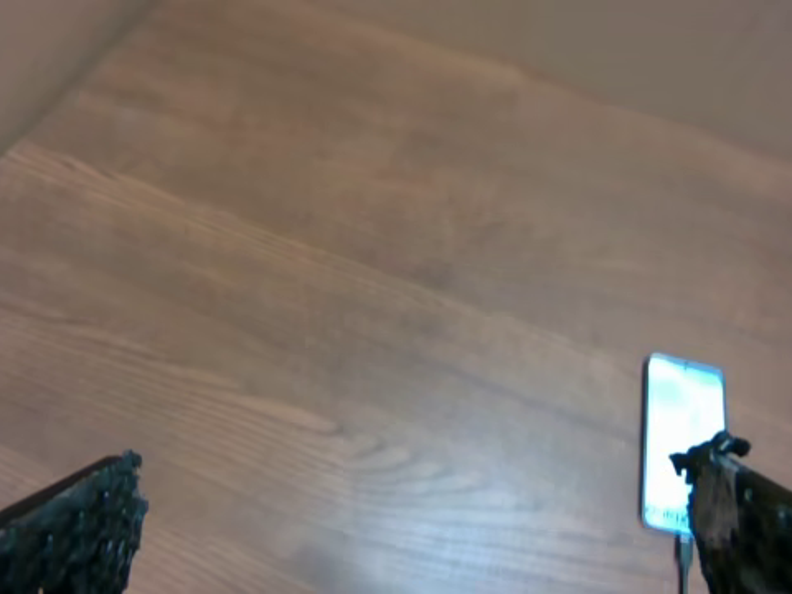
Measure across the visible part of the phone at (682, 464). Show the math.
Actual size ≈ 16.2 cm
Edges: (681, 533), (685, 360)
Size in pixels = √((685 − 681)² + (533 − 360)²) = 173 px
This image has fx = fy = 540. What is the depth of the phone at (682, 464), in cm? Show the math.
Depth = focal length × actual size / size in pixels = 540 × 16.2 / 173 = 50.6 cm
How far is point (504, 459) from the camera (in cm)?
47.0
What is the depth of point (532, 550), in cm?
43.7
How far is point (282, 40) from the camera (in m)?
0.703
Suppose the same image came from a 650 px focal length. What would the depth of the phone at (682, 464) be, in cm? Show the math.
Depth = focal length × actual size / size in pixels = 650 × 16.2 / 173 = 60.9 cm
